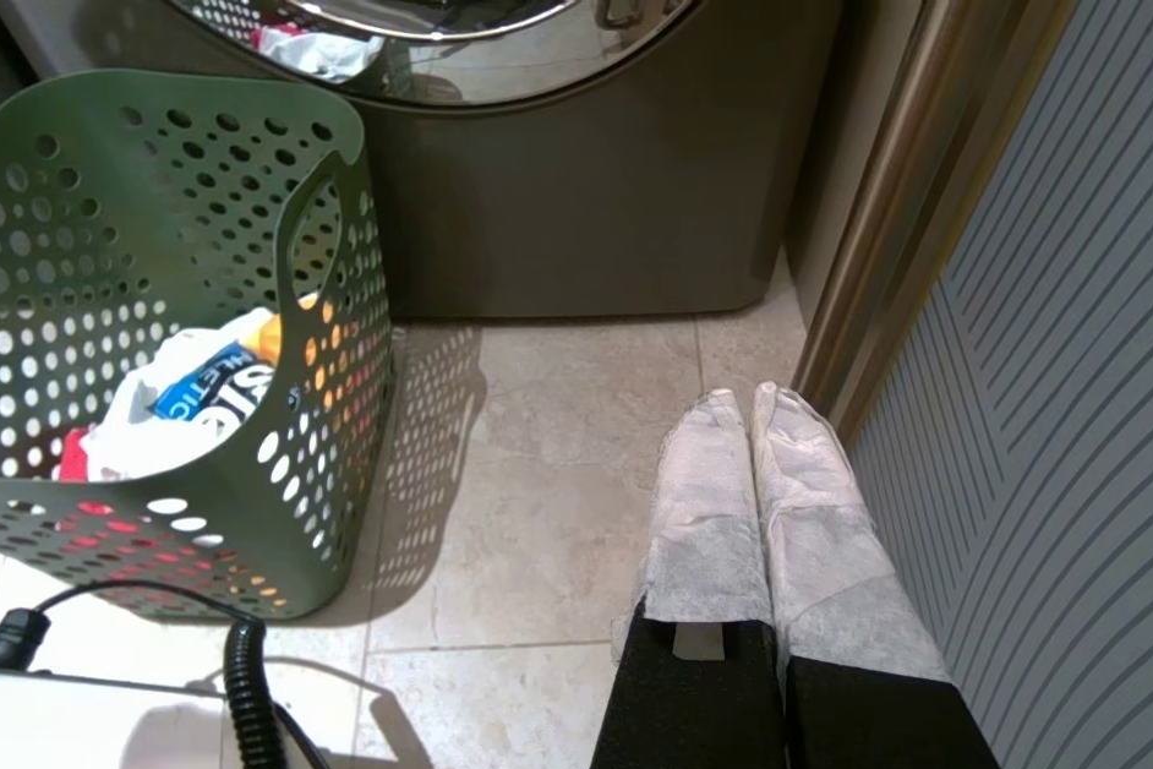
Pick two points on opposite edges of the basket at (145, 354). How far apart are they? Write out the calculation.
Physical span ≈ 41.0 cm
Edge pixels: (145, 71), (145, 578)
Span in pixels = 578 - 71 = 507 px
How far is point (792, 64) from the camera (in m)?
0.682
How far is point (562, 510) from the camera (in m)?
0.799
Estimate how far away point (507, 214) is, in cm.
78.0
